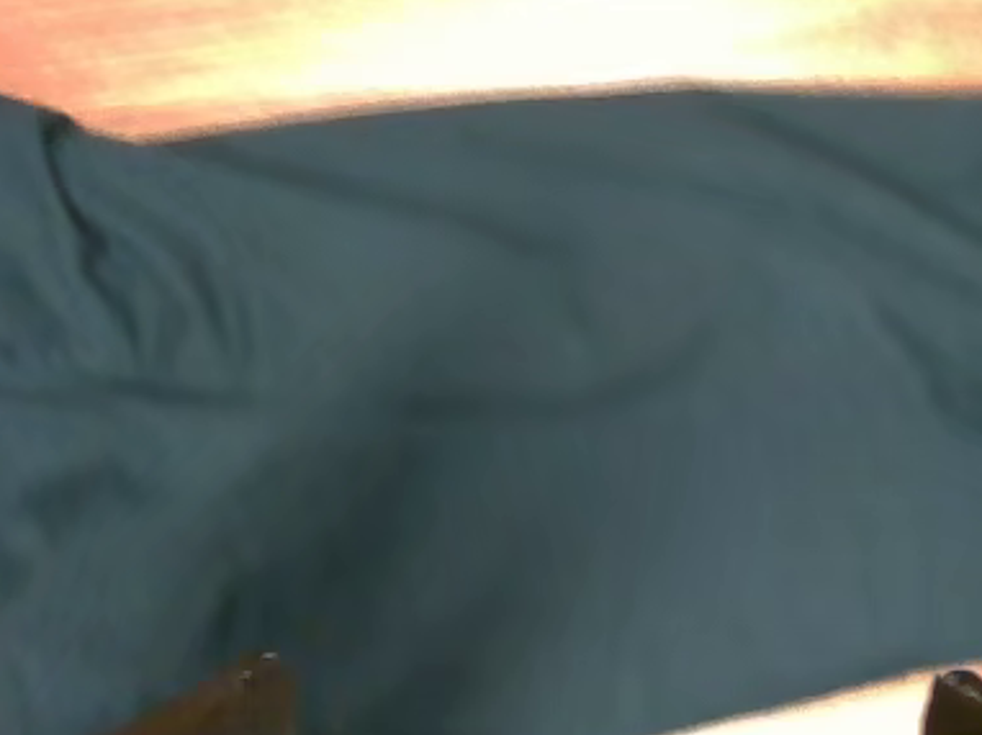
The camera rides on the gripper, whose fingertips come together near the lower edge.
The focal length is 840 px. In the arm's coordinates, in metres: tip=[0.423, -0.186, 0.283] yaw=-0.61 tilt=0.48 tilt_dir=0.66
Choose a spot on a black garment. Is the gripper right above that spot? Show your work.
Black garment: pixel (628, 415)
Where the gripper would land: (514, 479)
Offset right in the picture ≈ 0.052 m
Offset up in the picture ≈ 0.030 m
Picture right, in the arm's axes = (cos(yaw), sin(yaw)) = (cos(-0.61), sin(-0.61)) = (0.820, -0.573)
Picture up, in the arm's axes = (-sin(yaw), cos(yaw)) = (0.573, 0.820)
Move = offset right * picture right + offset up * picture up = 0.052 * (0.820, -0.573) + 0.030 * (0.573, 0.820) = (0.060, -0.005) m
Goal = tip + move = (0.423, -0.186) + (0.060, -0.005) = (0.483, -0.191) m
Length of the move = sqrt(0.060^2 + (-0.005)^2) = 0.060 m
Lined up (within 0.02 m)? 0.060 >= 0.02, so no
